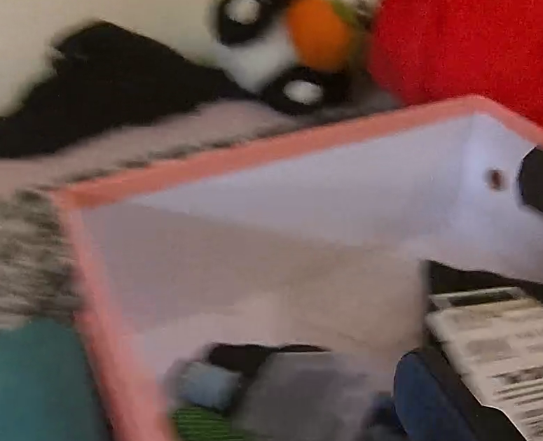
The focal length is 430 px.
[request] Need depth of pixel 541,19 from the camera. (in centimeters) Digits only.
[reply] 47.4
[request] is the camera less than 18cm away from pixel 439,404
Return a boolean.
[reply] True
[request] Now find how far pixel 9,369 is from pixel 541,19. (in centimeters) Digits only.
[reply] 63.1
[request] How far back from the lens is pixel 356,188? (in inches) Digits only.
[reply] 13.7
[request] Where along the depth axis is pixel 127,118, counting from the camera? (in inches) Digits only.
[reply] 23.8
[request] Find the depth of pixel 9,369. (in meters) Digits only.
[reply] 0.238
